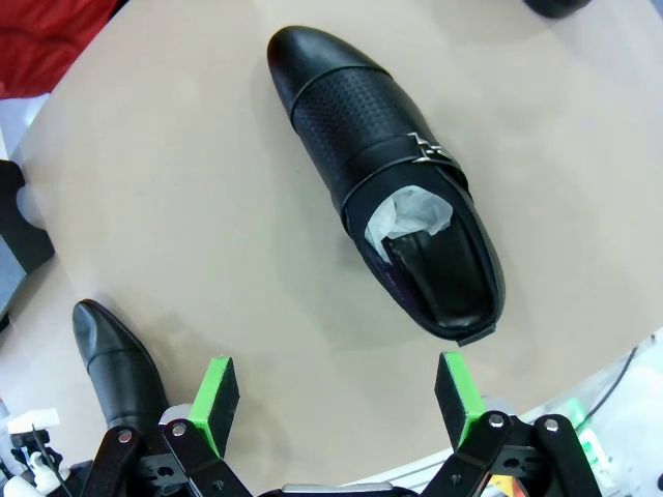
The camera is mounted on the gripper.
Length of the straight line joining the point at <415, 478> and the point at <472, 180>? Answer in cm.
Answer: ~44.6 cm
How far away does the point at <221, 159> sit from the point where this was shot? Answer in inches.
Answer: The depth is 12.7 in.
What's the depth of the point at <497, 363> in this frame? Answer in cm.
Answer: I'd estimate 30.4 cm.
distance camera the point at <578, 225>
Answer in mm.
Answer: About 267 mm from the camera.
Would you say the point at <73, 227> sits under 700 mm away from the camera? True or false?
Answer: True.
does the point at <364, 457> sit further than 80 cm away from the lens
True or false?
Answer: False.
